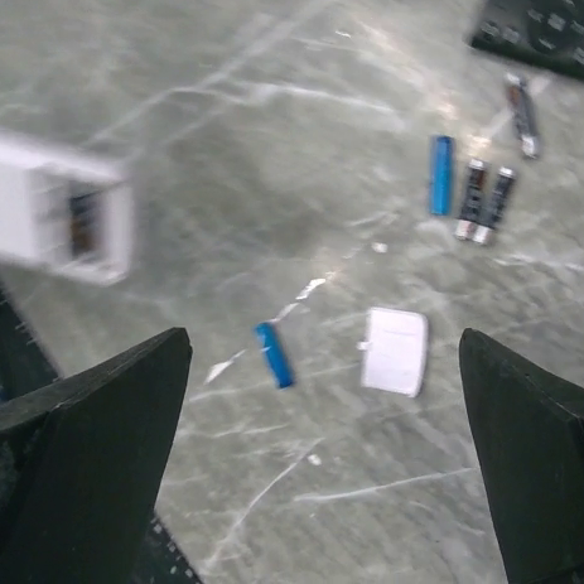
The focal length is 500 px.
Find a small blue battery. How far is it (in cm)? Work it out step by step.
Position in the image: (268, 334)
Endpoints: (261, 322), (286, 386)
Span in the image = sqrt((286 - 261)**2 + (386 - 322)**2) = 69 px
Physical span ~ 4.3 cm
Depth = focal length * physical span / span in the image = 500 * 4.3 / 69 = 31.2 cm
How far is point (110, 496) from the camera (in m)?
0.100
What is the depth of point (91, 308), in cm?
36.6
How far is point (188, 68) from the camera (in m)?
0.325
